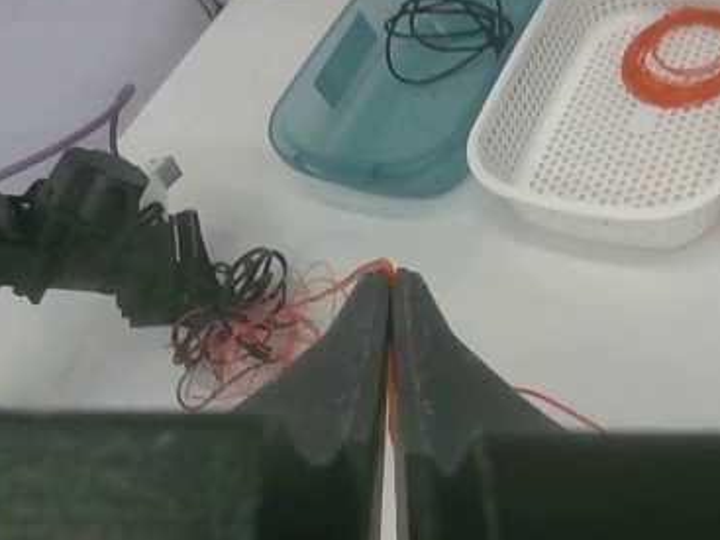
point-to-point distance the spot at (x=709, y=193)–the spot at (x=601, y=34) (cm): 32.7
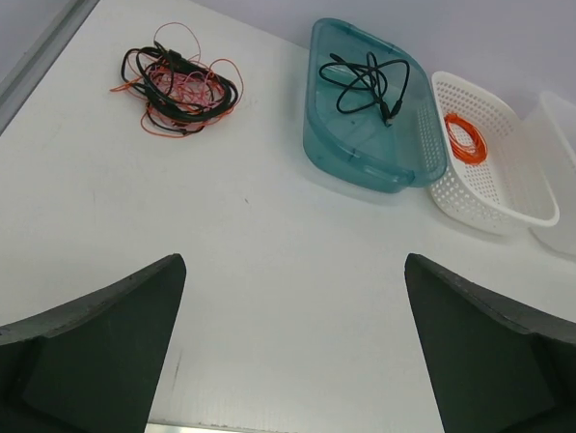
point-to-point distance the spot at (x=22, y=62)–the spot at (x=201, y=125) (cm): 25.2
